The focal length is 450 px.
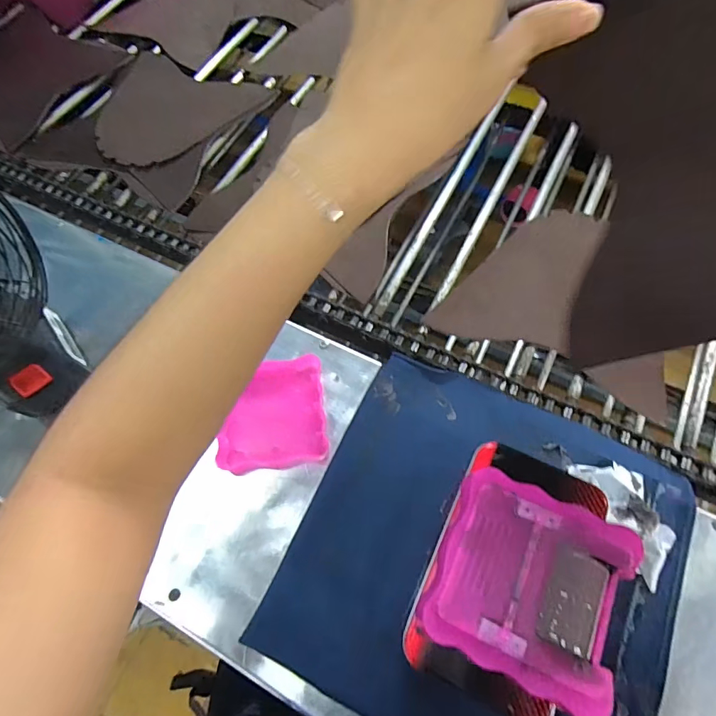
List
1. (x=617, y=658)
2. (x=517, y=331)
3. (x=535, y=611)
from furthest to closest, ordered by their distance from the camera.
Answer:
(x=517, y=331) → (x=617, y=658) → (x=535, y=611)

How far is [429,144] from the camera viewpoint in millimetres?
193

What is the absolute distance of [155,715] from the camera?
3.285ft

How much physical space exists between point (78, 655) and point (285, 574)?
0.756 ft

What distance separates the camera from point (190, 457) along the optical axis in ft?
0.807

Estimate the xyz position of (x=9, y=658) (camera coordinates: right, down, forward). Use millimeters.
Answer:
(-123, 106, 158)

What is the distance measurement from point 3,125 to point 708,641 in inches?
42.30

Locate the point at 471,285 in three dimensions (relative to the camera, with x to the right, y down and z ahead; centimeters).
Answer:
(13.3, -8.6, 52.5)

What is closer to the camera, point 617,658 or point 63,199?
point 617,658

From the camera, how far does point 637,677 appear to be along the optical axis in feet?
1.139

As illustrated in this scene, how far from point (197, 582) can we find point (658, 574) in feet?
1.289

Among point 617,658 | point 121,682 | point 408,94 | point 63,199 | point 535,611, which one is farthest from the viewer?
point 121,682

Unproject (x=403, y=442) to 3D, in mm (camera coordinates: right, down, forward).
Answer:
(43, 81, 428)

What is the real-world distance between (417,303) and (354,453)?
7.75 inches

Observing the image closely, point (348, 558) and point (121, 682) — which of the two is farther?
point (121, 682)

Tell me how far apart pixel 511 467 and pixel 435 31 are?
0.274 metres

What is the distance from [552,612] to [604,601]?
1.36 inches

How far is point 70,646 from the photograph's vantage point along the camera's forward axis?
0.562 ft

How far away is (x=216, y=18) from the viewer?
2.537 ft

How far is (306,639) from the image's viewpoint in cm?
36.9

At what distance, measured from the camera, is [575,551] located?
0.271 m

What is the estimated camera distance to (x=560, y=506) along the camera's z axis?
0.283 meters

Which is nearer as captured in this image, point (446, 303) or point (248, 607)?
point (248, 607)
